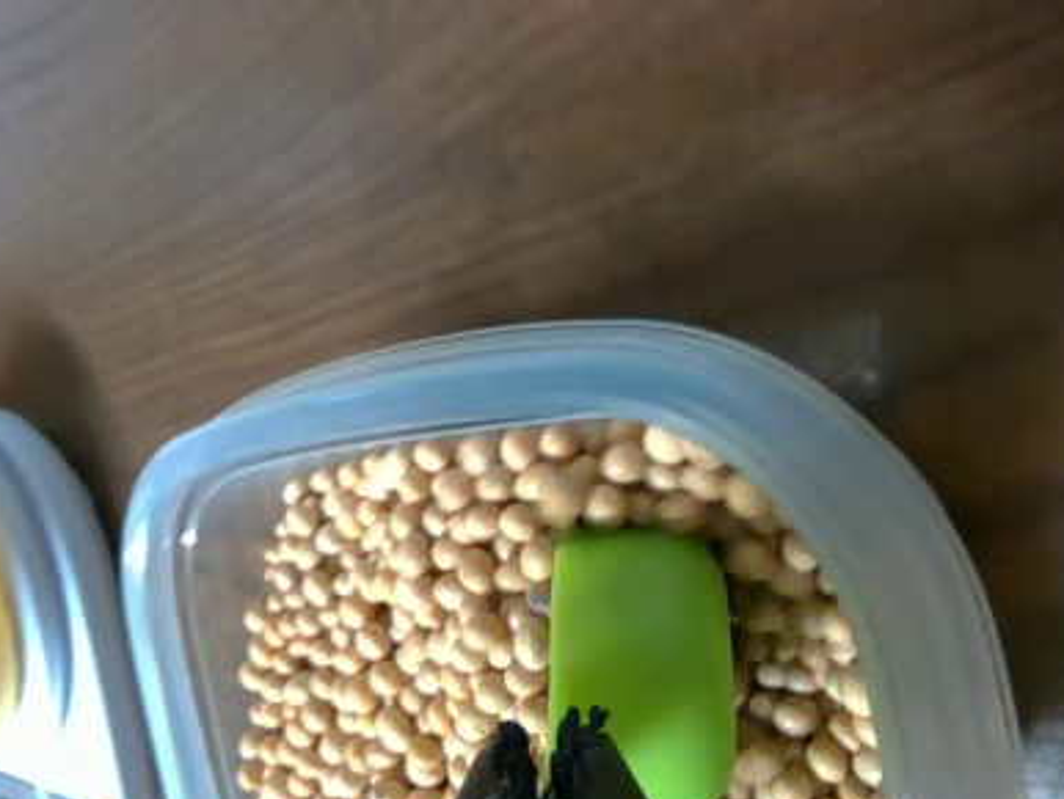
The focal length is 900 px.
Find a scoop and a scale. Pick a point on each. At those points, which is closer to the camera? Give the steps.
Scoop: pixel (643, 615), depth ≈ 11.6 cm
Scale: pixel (67, 772), depth ≈ 36.0 cm
Comparison: 11.6 < 36.0
Closer: scoop
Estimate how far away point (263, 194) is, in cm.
25.0
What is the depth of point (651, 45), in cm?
16.8
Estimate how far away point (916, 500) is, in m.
0.089
